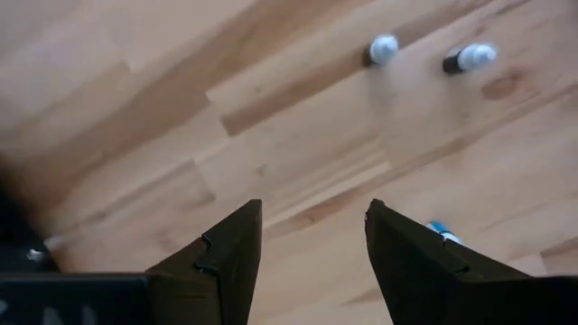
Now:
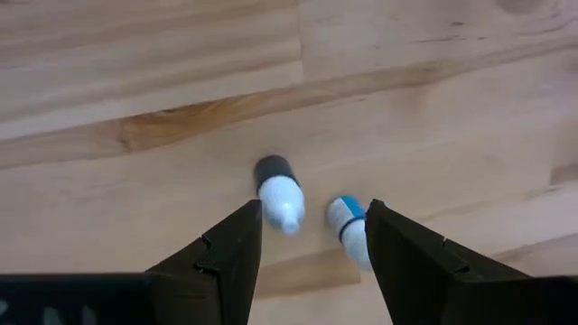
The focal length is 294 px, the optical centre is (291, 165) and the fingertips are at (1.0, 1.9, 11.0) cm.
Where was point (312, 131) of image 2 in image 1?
[400, 194]
